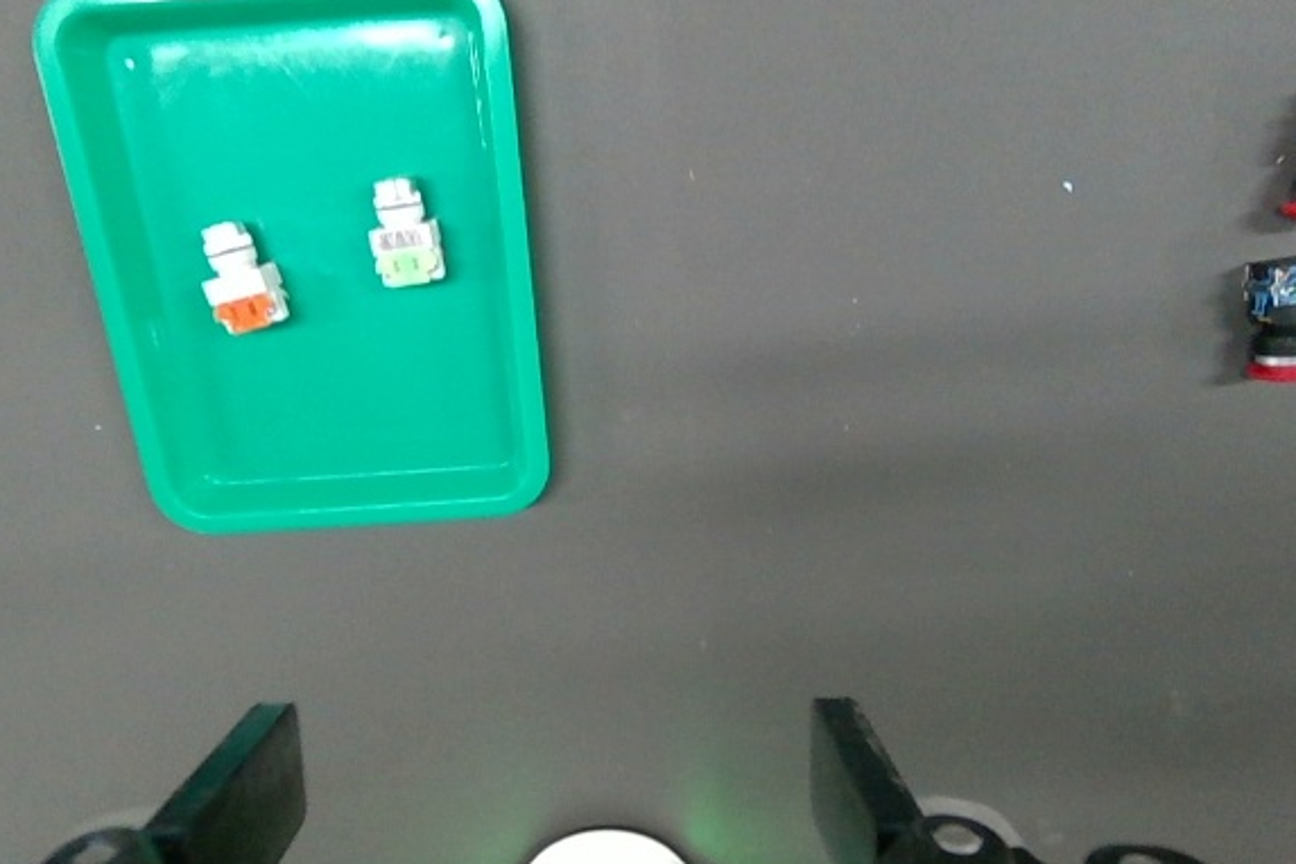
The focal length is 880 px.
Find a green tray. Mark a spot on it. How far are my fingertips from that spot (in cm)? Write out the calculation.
Where the fingertips would meet: at (560, 759), depth ≈ 16.4 cm
Green tray: at (254, 100), depth ≈ 51.8 cm
Forward = object depth - fingertip depth = 51.8 - 16.4 = 35.4 cm
Right of the fingertips ≈ -20.4 cm
Down from the fingertips ≈ -25.7 cm
Distance = √(forward² + right² + down²) = √(35.4² + (-20.4)² + (-25.7)²) = 48.3 cm
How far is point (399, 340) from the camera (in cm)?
56.7
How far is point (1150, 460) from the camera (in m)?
0.60
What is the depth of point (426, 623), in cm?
63.9
